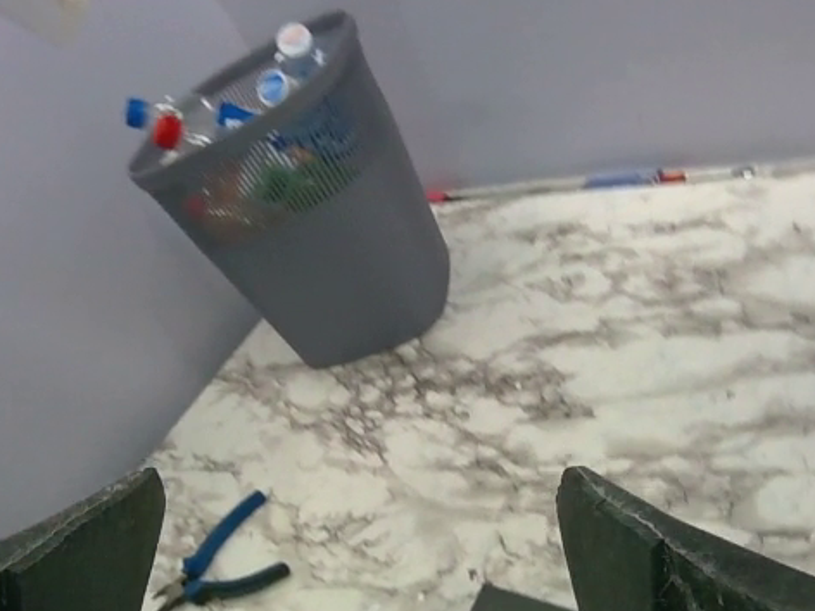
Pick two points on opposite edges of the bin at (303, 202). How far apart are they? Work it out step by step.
Real size ~ 23.1 cm
Edges: (228, 279), (404, 148)
Apparent size = sqrt((404 - 228)**2 + (279 - 148)**2) = 219 px
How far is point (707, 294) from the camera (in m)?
0.606
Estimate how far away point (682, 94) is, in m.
0.693
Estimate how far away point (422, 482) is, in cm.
61.8
